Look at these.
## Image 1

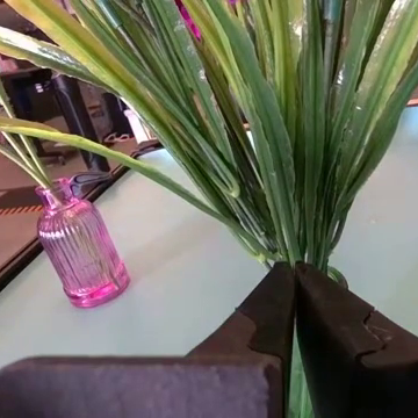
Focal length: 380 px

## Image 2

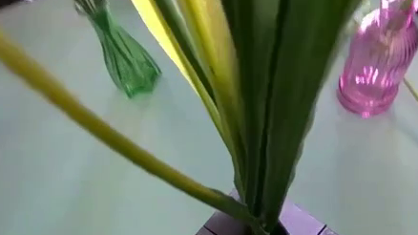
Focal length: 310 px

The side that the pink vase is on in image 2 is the right.
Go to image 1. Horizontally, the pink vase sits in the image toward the left.
